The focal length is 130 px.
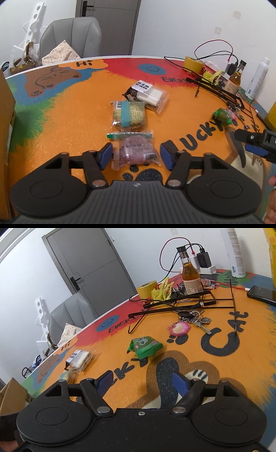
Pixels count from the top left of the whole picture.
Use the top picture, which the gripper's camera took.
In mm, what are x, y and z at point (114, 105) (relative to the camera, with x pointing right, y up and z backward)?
(-37, 16, -206)

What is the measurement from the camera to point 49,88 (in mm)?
244

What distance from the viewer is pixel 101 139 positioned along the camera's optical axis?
0.177 metres

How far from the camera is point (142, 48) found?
60.78 inches

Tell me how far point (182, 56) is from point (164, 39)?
330 millimetres

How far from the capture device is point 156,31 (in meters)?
1.202

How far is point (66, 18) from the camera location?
1107mm

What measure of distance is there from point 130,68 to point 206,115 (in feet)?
0.839

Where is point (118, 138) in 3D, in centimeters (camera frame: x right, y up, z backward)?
(-2.5, -3.1, -16.9)

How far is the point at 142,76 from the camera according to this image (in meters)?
0.342

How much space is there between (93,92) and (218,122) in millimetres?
285

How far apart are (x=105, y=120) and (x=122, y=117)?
0.120 ft

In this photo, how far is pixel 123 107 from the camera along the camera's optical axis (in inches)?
7.83

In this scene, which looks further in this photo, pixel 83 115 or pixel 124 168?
pixel 83 115

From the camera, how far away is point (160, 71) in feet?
1.297

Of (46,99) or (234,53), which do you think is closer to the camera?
(46,99)

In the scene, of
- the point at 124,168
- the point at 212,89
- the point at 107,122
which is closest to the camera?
the point at 124,168
